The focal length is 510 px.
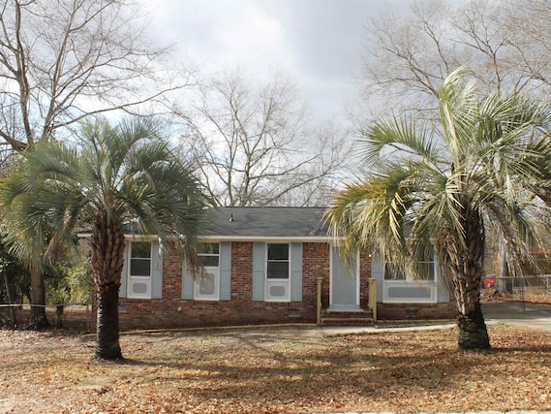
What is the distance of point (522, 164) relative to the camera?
27.1 feet

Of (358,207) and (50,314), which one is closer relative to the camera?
(358,207)

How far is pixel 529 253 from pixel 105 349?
813 centimetres

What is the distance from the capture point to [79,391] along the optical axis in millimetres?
8011

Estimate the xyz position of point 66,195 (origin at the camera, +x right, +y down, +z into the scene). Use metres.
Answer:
(-3.88, -0.22, 9.62)

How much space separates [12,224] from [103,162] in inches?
76.9

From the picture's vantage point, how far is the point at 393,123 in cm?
940

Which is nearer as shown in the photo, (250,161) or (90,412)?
(90,412)

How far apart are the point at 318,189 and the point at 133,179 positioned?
22626 mm

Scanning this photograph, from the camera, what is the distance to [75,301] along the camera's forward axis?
23.1m

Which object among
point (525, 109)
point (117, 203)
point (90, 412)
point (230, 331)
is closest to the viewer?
point (90, 412)

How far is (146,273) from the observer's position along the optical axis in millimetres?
16318

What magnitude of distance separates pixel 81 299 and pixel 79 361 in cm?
1255

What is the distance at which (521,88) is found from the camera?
17336 millimetres

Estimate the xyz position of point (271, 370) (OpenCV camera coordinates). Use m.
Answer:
(-0.07, 2.92, 9.19)

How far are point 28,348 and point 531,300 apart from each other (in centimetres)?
1960

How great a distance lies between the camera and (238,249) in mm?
16052

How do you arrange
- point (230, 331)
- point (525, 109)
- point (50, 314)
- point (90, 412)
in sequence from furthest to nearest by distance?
point (50, 314)
point (230, 331)
point (525, 109)
point (90, 412)

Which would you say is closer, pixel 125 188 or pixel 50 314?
pixel 125 188

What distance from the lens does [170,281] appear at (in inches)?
633

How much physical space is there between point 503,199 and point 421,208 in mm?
1303

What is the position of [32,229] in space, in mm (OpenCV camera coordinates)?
(-4399, 403, 9385)

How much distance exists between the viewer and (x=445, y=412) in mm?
6315
